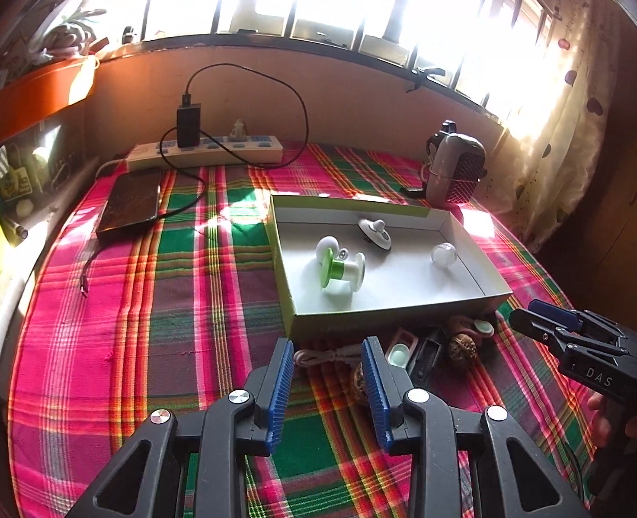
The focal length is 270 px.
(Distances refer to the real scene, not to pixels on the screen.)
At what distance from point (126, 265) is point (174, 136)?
1.025 feet

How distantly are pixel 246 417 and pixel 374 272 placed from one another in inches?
8.14

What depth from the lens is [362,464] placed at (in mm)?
128

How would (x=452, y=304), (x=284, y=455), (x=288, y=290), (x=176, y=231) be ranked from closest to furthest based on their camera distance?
(x=284, y=455), (x=288, y=290), (x=452, y=304), (x=176, y=231)

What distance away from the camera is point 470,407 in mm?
165

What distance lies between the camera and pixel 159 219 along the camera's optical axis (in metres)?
0.255

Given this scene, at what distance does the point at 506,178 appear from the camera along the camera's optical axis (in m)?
0.659

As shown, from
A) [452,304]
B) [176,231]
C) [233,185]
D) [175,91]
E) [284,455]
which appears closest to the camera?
[284,455]

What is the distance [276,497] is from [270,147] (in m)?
0.431

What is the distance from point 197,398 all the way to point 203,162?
1.116 feet

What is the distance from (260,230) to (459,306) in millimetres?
206

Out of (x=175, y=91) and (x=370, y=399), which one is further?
(x=175, y=91)

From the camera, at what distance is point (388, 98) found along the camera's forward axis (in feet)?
1.629

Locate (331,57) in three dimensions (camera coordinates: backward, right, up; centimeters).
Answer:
(-41.2, 2.1, 39.4)

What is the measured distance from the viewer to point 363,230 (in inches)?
10.83

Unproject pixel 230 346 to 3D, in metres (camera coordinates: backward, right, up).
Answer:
(-0.173, -0.062, -0.061)

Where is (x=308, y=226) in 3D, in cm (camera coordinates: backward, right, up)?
(-29.0, -1.1, 3.5)

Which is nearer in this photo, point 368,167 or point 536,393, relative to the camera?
point 536,393

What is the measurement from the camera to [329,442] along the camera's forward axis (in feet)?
0.448

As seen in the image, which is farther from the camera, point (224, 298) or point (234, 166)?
point (234, 166)

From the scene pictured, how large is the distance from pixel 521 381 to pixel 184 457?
0.939 feet

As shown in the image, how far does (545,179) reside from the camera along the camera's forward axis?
57.2 cm

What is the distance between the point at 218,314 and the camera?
18.9 cm
